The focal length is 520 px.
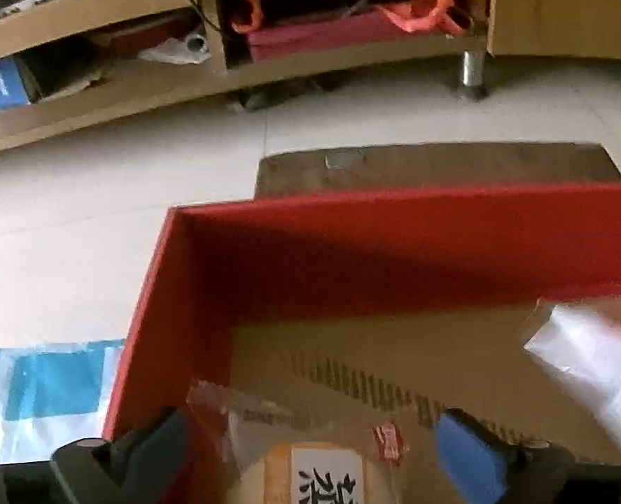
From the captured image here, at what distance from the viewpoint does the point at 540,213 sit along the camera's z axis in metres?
0.22

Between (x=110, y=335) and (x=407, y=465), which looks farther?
(x=110, y=335)

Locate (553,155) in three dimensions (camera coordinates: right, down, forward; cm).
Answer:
(18.2, -7.5, 36.1)

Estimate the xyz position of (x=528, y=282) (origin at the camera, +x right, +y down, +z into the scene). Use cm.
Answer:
(10.8, 1.4, 24.3)

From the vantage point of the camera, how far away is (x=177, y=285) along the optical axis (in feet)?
0.69

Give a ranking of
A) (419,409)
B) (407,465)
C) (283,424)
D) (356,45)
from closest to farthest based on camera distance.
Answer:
(283,424)
(407,465)
(419,409)
(356,45)

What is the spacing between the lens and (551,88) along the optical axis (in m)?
0.87

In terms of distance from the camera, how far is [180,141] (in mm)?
846

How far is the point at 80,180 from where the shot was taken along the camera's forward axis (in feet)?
2.67

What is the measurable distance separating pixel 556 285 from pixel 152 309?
0.19m

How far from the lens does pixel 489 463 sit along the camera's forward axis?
10.4 centimetres

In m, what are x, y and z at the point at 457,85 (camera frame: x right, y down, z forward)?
(0.262, -0.304, 0.888)

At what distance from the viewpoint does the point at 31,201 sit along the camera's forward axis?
801mm

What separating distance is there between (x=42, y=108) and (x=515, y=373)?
0.83 m

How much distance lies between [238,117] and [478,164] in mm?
596

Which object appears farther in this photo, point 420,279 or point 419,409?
point 420,279

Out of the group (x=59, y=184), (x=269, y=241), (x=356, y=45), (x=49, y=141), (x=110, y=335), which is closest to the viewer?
(x=269, y=241)

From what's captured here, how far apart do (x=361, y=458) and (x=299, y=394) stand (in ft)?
0.23

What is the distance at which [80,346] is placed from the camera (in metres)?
0.26

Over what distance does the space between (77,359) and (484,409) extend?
204 millimetres

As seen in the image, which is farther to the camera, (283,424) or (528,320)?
(528,320)

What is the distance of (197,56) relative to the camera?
79.3cm

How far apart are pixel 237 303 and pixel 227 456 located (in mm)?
103
